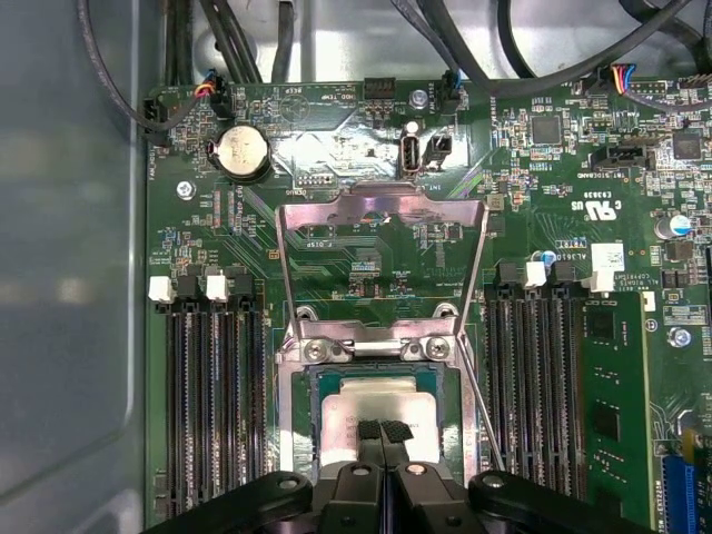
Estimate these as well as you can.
Distance of the coin battery @ (244, 150) from the lens? Reply in plain English.
=> Depth: 0.17 metres.
Find the distance between the coin battery @ (244, 150) and the spot at (237, 179). Reply in plain English.
=> roughly 0.01 metres
Using depth, how far is the spot at (309, 185) from the spot at (255, 463)? Reply in plain English.
=> Close to 0.11 metres.
What's the distance to the spot at (581, 236) from the camera position? Reply in plain English.
=> 0.18 metres.
Please tell me the depth of the spot at (541, 56) as seen from the camera. Reply in plain English.
=> Approximately 0.19 metres.
How far off is the spot at (541, 377) from the spot at (541, 56)? Reply in plain English.
=> Just about 0.14 metres.
I'd like to know the distance between the spot at (233, 168) and the spot at (581, 236). Reply in plain English.
=> Estimated: 0.14 metres.
